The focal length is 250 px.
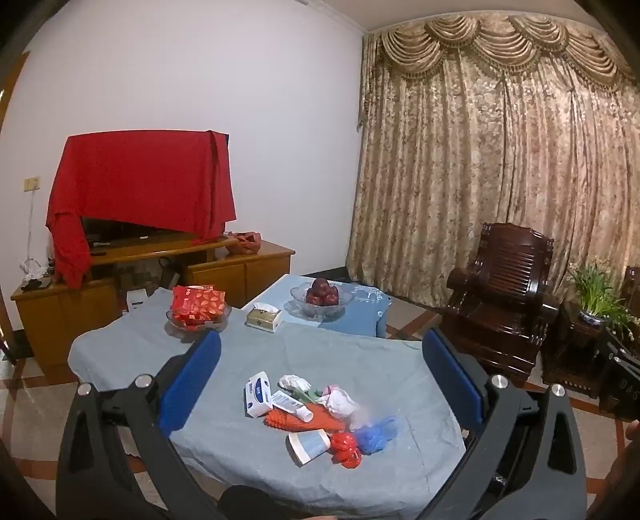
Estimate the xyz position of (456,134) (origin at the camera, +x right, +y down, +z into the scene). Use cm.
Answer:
(134.4, -127.7, 194.8)

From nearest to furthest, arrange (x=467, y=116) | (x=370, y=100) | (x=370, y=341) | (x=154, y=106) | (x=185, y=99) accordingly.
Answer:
(x=370, y=341) → (x=154, y=106) → (x=185, y=99) → (x=467, y=116) → (x=370, y=100)

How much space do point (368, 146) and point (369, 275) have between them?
5.144 feet

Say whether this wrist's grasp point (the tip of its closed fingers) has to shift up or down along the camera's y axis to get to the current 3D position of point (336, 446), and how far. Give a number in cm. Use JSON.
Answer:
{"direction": "down", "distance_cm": 33.7}

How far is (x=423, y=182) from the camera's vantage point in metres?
2.31

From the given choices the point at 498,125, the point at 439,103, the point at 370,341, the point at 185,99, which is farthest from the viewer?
the point at 439,103

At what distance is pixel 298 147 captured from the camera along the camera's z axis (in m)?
2.18

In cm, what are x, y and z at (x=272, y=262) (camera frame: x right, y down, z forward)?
(-36.2, 0.1, 176.3)

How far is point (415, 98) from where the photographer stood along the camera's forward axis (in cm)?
215.9

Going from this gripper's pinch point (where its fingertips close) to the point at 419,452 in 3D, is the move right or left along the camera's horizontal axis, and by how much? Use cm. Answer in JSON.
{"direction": "right", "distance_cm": 21.5}

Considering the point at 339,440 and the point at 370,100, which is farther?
the point at 370,100

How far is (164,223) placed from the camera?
1.24 meters

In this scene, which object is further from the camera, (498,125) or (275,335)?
(498,125)

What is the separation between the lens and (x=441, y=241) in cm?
227.1

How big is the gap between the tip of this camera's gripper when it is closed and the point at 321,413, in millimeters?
458

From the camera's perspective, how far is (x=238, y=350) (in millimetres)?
749

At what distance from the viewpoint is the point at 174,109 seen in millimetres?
1276

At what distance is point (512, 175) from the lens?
1.58 meters

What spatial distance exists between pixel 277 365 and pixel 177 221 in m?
1.11

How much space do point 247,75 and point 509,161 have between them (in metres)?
2.40

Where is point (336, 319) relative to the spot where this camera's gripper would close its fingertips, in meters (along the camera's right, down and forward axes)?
(0.060, 0.208, 0.897)

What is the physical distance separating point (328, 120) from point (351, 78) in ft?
2.61

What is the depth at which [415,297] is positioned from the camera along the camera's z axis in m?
2.54

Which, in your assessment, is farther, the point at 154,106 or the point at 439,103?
the point at 439,103

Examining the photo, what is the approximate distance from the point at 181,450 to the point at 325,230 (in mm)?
2502

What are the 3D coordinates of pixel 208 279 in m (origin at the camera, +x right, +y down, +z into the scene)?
(-0.710, 0.106, 1.418)

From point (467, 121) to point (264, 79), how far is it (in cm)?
196.5
